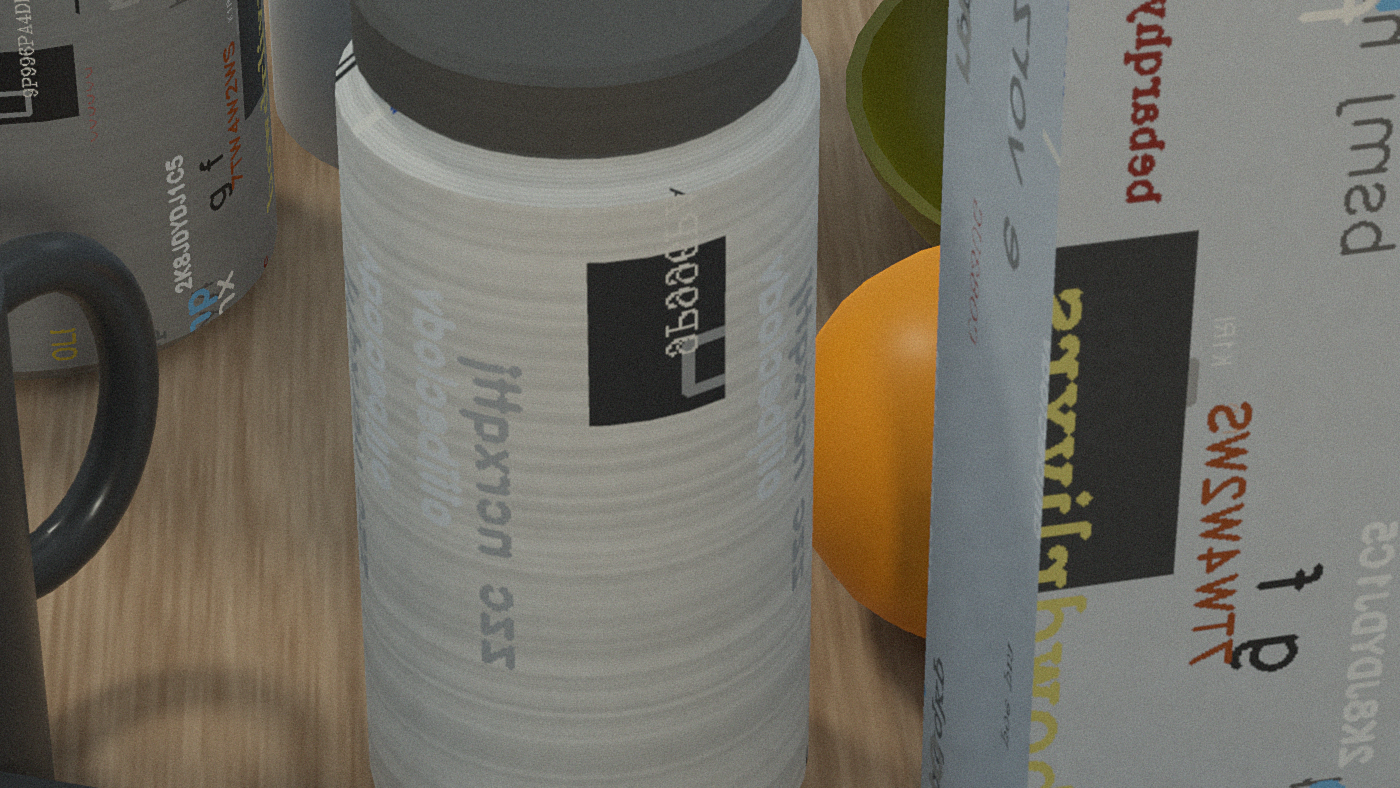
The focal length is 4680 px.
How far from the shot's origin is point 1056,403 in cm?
64.0

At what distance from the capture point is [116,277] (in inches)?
29.39

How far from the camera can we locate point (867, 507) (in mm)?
753

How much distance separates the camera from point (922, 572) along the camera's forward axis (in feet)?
2.472

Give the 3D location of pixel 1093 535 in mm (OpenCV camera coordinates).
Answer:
(55, 20, 654)

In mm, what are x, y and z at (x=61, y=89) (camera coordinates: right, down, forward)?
(-111, -53, 810)

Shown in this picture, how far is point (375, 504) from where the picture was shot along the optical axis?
706mm

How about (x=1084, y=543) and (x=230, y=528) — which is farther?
(x=230, y=528)

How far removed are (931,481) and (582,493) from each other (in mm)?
84

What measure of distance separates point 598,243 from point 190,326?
21.0 cm

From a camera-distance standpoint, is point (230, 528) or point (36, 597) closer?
point (36, 597)

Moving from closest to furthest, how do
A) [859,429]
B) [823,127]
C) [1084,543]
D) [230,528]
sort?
[1084,543] < [859,429] < [230,528] < [823,127]

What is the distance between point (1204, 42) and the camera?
0.611 meters

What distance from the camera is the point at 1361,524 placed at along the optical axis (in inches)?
26.14

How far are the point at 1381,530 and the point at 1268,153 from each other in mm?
70

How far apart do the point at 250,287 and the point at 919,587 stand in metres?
0.168

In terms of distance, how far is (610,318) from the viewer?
66.4 centimetres

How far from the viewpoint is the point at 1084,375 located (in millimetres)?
638

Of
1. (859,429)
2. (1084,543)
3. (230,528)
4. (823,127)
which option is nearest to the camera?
(1084,543)

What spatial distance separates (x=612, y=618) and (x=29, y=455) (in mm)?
174

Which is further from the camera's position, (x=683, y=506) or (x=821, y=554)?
(x=821, y=554)

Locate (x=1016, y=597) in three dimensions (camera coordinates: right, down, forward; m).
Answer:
(0.045, 0.029, 0.671)

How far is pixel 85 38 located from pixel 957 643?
20.0 centimetres
